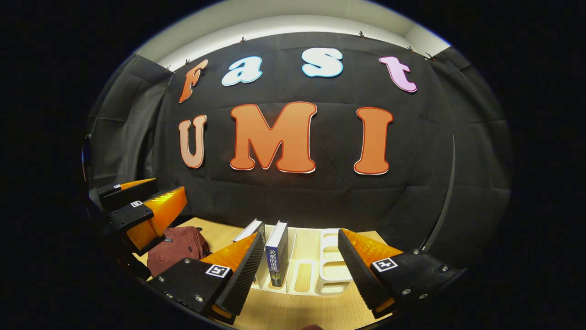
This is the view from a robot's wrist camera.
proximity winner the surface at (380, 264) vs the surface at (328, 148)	surface at (380, 264)
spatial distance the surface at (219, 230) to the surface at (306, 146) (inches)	25.7
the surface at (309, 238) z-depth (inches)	17.4
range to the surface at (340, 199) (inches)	21.8
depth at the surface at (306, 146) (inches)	20.2
